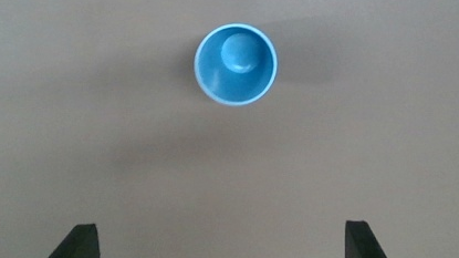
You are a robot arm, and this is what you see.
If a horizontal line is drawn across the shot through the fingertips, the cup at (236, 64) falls above it.
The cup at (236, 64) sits 36.1cm from the gripper's fingertips.
